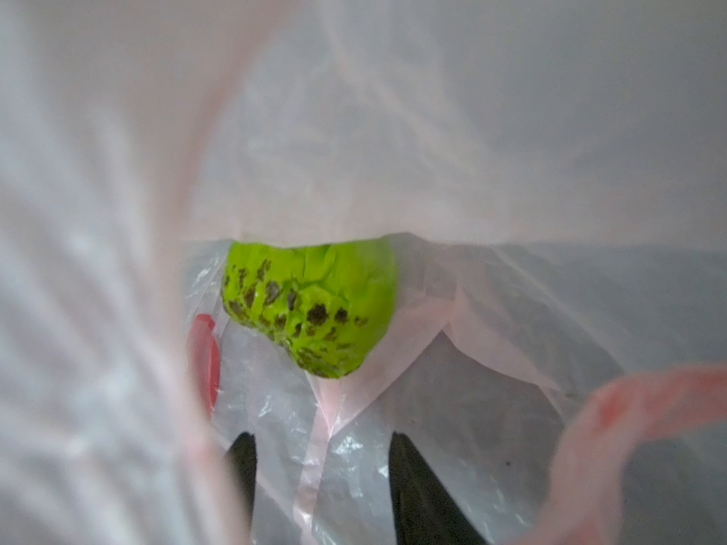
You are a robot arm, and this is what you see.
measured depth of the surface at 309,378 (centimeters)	14.9
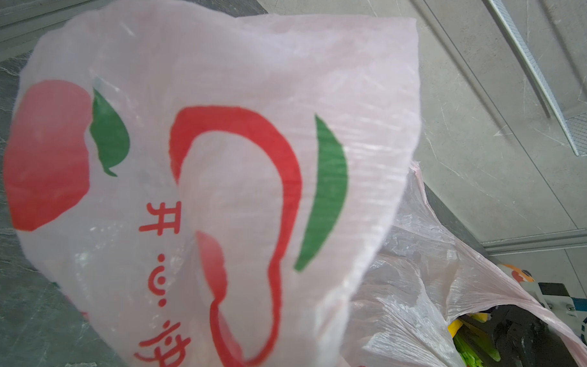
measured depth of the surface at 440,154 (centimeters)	61.7
